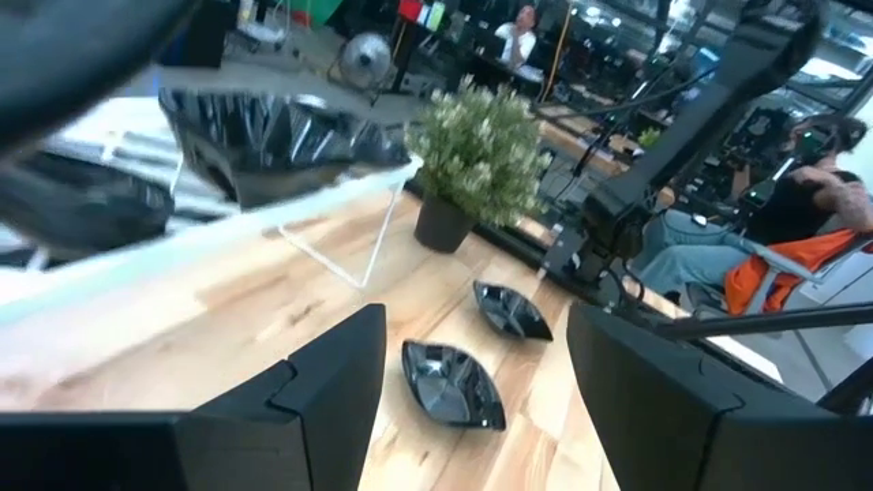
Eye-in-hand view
Determine the physical width of the glossy black mini plate seen at (450, 382). Measure in m.
=> 0.080 m
How far does the glossy black mini plate seen at (450, 382) lie from the point of view of this shot, in m?
=> 0.383 m
